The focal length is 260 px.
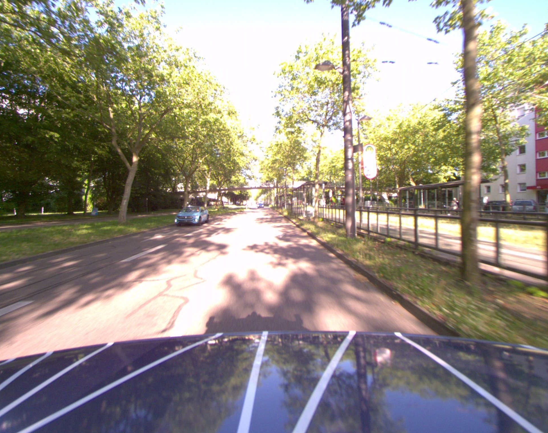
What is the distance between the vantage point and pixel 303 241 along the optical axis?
434 inches

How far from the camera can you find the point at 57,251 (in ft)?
29.4

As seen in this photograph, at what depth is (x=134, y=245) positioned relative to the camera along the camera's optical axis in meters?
11.2

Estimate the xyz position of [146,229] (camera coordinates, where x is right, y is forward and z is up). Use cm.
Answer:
(-784, 1568, -80)

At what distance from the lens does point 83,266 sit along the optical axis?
744 centimetres

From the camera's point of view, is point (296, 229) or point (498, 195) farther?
point (498, 195)

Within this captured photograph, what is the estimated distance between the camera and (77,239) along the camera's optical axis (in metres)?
11.2

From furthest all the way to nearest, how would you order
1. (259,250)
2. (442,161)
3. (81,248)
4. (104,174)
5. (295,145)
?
(442,161), (104,174), (295,145), (81,248), (259,250)

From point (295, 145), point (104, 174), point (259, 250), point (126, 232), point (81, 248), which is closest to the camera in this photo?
point (259, 250)

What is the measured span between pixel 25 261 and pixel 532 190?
53339 mm

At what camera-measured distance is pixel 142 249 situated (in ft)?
33.0

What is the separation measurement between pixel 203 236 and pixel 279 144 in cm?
1441

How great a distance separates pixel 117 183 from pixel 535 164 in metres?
56.0

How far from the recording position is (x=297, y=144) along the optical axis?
1018 inches

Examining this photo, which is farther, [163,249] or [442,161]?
[442,161]

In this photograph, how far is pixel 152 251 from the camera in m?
9.43

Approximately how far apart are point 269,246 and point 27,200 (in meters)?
20.0

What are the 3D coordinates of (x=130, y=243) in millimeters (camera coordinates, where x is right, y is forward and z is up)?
(-6531, 11612, -1234)

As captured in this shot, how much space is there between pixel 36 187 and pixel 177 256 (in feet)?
59.7

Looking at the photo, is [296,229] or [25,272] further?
[296,229]

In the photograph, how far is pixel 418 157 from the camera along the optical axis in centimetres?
2930

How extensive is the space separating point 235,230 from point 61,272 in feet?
32.2

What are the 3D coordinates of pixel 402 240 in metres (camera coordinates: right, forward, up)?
(3.29, 6.80, -0.60)
